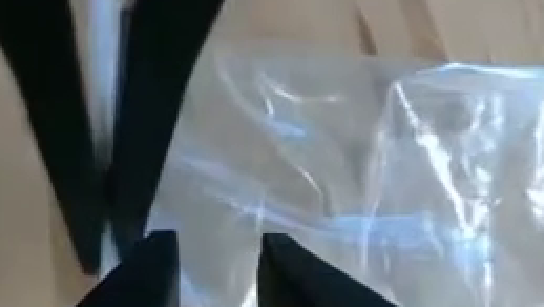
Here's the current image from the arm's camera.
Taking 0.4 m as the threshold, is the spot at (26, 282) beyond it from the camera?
No
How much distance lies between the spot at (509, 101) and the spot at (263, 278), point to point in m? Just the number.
0.154
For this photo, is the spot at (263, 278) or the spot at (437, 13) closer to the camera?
spot at (263, 278)
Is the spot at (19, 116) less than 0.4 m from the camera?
Yes
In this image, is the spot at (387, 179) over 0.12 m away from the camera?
Yes
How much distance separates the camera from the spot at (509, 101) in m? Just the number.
0.232
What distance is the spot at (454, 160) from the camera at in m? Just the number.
0.219
